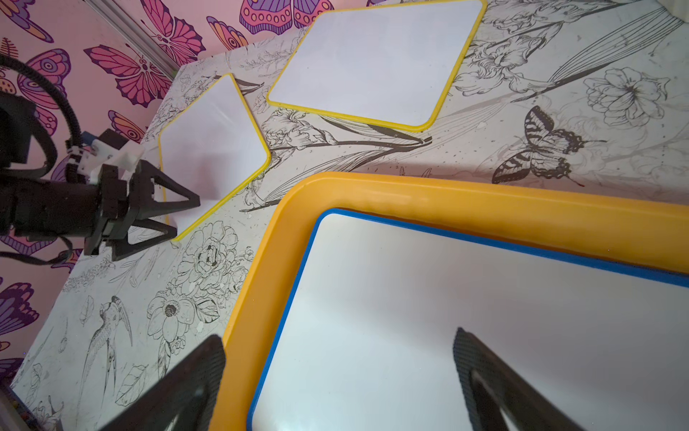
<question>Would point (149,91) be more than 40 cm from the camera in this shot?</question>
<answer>Yes.</answer>
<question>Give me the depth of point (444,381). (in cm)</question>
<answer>19.4 cm or so.</answer>
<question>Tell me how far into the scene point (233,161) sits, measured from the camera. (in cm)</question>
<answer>40.6 cm from the camera.</answer>
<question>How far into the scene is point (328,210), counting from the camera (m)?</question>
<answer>0.264 m or so.</answer>
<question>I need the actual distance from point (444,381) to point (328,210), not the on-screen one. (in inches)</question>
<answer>It's about 6.9 in.</answer>
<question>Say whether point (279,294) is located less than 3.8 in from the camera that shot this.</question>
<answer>No.</answer>
